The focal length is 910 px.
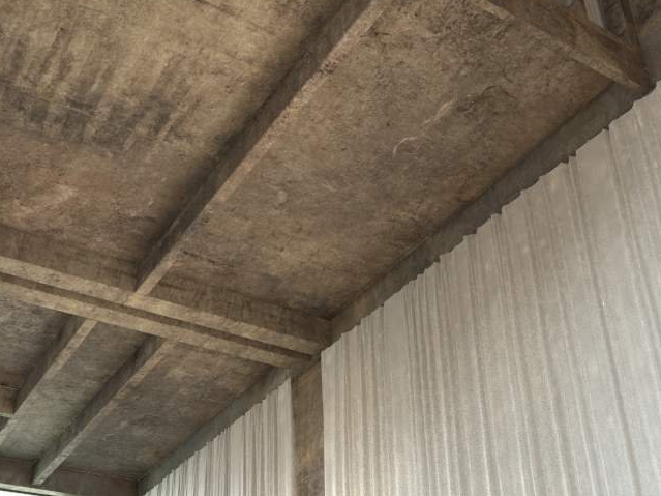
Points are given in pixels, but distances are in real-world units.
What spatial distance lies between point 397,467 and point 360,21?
6.28 metres

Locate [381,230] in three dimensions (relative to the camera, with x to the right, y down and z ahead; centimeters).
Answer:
(78, -26, 1407)

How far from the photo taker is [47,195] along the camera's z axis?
13.2 meters

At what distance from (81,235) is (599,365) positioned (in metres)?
8.00

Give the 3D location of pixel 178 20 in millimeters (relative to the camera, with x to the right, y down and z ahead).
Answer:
(-1725, -2574, 10661)

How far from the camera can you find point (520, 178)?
12.7 m

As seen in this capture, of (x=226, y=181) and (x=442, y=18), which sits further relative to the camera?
(x=226, y=181)

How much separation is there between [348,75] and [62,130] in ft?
12.5

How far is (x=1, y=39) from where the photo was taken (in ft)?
35.6

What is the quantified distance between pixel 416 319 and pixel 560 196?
10.2 ft

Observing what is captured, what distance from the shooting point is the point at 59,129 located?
12.1 m

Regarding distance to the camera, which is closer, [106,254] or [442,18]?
[442,18]

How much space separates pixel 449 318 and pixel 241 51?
4693 millimetres

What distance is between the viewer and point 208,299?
15076 millimetres

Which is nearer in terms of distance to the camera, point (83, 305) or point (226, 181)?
point (226, 181)

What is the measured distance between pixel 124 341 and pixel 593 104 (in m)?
9.39

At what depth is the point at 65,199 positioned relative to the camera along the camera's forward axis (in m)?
13.3

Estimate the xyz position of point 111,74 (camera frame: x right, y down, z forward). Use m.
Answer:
(-2.65, -2.09, 11.31)

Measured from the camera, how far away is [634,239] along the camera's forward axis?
10166 millimetres

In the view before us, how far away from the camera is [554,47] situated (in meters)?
10.3

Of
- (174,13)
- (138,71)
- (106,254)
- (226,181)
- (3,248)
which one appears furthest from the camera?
(106,254)

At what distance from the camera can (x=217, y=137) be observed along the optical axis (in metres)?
12.3

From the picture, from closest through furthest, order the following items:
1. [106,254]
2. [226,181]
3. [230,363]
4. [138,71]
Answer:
[138,71] → [226,181] → [106,254] → [230,363]
